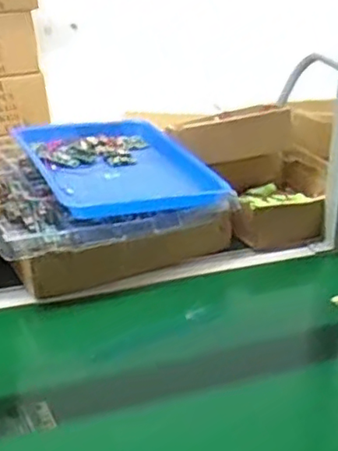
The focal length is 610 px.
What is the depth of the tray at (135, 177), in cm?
98.1
